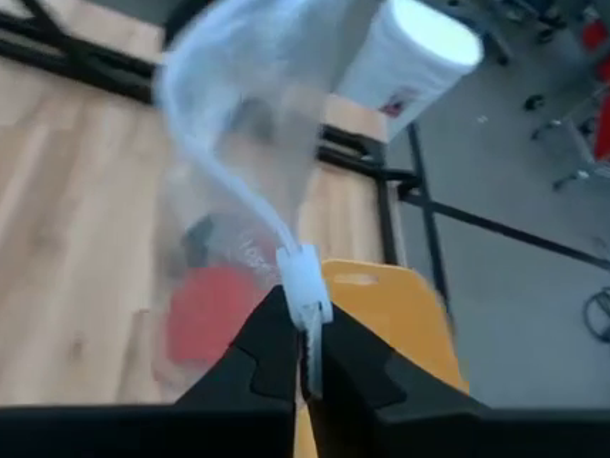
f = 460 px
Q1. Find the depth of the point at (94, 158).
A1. 0.59 metres

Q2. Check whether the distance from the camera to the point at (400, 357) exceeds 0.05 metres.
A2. yes

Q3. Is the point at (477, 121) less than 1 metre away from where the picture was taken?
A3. no

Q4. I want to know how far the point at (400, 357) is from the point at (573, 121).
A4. 3.60 metres

